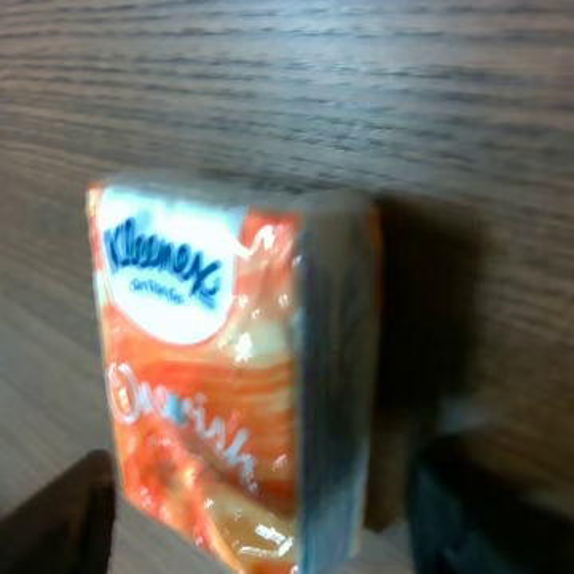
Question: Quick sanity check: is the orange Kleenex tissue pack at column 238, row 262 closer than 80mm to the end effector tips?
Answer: yes

